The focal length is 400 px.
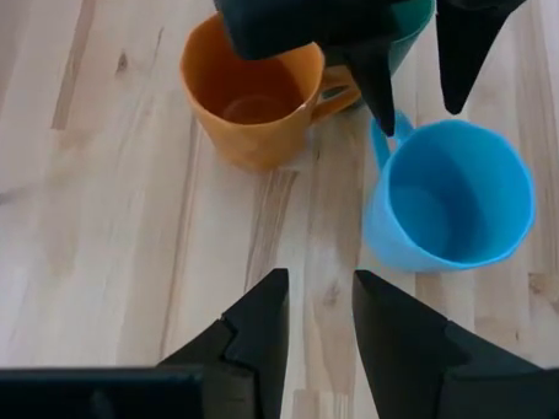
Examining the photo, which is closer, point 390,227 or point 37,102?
point 390,227

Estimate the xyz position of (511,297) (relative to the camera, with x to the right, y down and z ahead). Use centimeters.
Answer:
(18.1, 6.9, 30.4)

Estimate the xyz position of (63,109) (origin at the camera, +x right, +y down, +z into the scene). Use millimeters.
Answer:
(-182, -84, 337)

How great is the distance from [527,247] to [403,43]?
7.60 inches

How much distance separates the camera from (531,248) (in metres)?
0.314

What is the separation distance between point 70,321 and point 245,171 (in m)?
0.173

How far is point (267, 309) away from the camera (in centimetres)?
8.0

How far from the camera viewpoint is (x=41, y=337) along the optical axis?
0.291 m

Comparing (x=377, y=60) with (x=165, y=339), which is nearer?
(x=377, y=60)

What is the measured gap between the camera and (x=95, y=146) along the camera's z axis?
32.9 centimetres

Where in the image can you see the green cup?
(415, 10)

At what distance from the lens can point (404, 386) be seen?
0.071 metres

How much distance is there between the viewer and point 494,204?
0.252 meters

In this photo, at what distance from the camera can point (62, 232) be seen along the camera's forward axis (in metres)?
0.311

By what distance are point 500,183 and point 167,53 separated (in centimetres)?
28.7

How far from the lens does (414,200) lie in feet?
1.028

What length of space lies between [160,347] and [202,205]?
110 millimetres

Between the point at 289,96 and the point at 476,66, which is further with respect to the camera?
the point at 289,96
